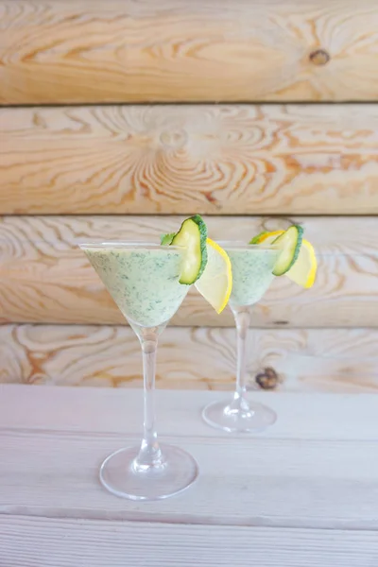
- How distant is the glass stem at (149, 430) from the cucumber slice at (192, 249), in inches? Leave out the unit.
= 5.9
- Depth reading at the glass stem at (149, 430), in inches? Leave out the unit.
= 20.3
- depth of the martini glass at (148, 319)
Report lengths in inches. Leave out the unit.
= 19.9
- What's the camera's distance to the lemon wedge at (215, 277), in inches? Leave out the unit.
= 20.7
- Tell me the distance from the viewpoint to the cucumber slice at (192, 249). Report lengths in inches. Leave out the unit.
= 18.2
